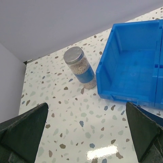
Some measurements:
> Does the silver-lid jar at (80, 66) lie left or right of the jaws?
left
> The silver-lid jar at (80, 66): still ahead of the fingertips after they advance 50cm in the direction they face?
No.
